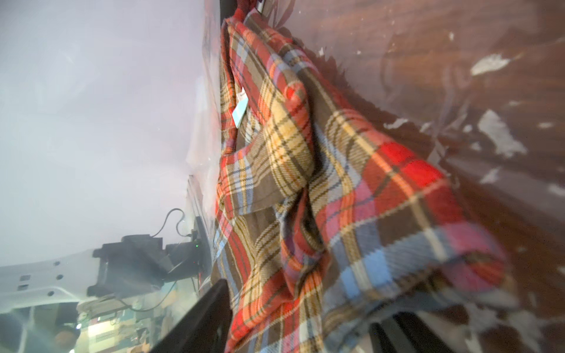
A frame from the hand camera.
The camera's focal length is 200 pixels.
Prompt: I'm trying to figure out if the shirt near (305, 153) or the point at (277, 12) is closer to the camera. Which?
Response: The shirt near (305, 153).

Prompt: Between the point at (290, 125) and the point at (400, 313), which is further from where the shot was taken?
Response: The point at (290, 125).

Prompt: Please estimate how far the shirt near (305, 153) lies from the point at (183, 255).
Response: 0.378 m.

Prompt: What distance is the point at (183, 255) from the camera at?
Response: 0.383 m.

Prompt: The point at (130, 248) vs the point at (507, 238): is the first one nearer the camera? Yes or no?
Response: No.

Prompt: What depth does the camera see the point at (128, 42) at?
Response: 0.457 m.

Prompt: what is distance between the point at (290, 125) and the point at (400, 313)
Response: 0.086 m.

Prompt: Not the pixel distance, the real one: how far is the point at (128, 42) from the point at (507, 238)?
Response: 0.661 m.

